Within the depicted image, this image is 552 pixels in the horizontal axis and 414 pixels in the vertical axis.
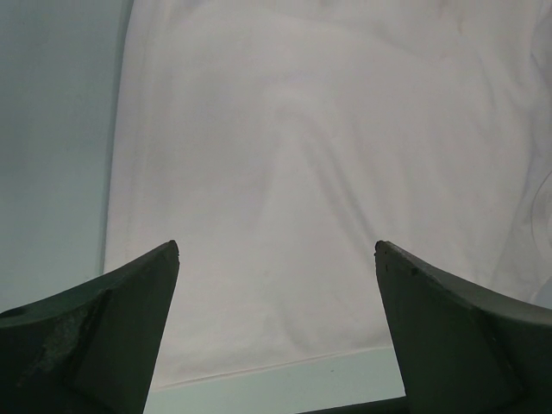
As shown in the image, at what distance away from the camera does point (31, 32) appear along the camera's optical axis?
16.9 centimetres

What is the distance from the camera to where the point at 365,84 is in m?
0.266

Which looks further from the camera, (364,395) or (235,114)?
(364,395)

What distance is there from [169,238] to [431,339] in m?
0.175

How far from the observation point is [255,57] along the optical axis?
8.72 inches

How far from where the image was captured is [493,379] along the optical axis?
0.069m

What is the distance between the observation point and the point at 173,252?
14.6 cm

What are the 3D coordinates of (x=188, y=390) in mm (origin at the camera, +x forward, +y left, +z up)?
(259, 70, -140)

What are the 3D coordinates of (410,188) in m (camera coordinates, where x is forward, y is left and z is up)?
(0.315, -0.123, 0.020)

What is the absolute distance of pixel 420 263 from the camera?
0.115m

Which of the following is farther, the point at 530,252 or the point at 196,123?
the point at 530,252

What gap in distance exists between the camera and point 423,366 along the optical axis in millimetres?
101

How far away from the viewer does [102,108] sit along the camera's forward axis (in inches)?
7.46

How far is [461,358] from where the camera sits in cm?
8.0

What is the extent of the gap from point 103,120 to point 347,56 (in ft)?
0.576

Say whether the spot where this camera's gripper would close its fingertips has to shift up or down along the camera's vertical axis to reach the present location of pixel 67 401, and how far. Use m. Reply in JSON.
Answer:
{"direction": "down", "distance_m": 0.025}

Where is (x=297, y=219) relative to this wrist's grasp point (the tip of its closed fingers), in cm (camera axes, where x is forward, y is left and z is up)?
(11.7, -1.7, 1.0)

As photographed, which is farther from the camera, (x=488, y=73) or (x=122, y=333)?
(x=488, y=73)

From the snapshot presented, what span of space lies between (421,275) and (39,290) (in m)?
0.209

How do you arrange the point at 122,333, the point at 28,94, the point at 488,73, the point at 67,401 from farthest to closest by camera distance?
1. the point at 488,73
2. the point at 28,94
3. the point at 122,333
4. the point at 67,401

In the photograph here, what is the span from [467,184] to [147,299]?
34.6 centimetres

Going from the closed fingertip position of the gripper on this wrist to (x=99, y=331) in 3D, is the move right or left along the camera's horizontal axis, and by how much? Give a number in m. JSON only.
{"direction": "left", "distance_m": 0.044}

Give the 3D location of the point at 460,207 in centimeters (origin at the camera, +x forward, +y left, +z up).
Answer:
(35.5, -19.2, 0.2)

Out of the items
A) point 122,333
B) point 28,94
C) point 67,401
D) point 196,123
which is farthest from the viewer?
point 196,123

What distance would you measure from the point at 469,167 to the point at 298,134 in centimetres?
20.9

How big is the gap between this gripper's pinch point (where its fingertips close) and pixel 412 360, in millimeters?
69

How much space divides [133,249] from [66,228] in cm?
3.9
